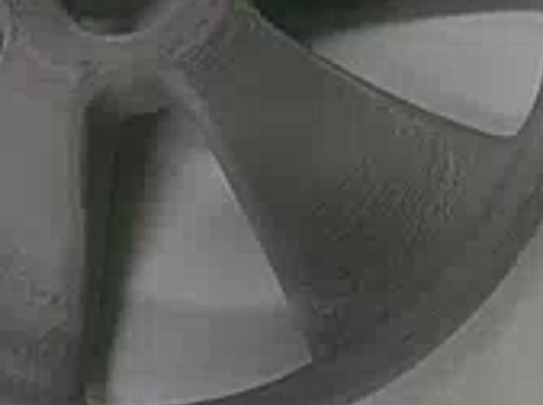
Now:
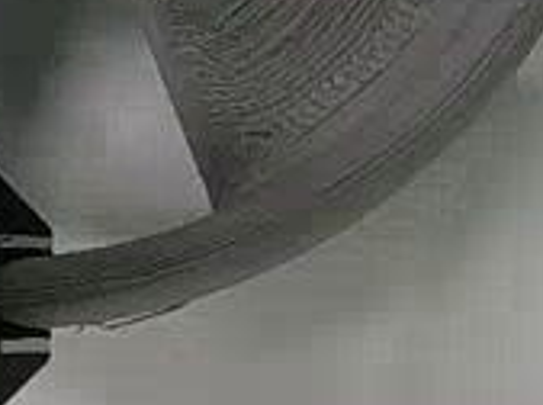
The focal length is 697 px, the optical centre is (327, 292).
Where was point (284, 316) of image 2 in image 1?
[423, 401]
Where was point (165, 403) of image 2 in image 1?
out of view
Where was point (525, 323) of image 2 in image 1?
out of view
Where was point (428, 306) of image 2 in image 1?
out of view
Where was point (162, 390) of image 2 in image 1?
out of view
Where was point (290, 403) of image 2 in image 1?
out of view
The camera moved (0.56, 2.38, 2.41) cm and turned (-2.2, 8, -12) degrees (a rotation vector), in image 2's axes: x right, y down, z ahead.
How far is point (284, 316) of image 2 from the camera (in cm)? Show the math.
Same point in image 1: (423, 401)
Lens distortion: small
Corrected for the turn = (423, 401) rotated by (2.2, -8, 12) degrees = (304, 380)
Parallax in y = 380 - 316 = 64 px
Pixels from centre = 380 - 292 = 88 px
Depth = (focal length * move down - pixels from centre * move ahead) / parallax = (697 * 2.38 - 88 * 2.41) / 64 = (1658.86 - 212.08) / 64 = 1446.78 / 64 = 22.6 cm
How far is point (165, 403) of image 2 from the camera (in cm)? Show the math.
Same point in image 1: out of view, so can't triangulate
Depth: about 21.7 cm
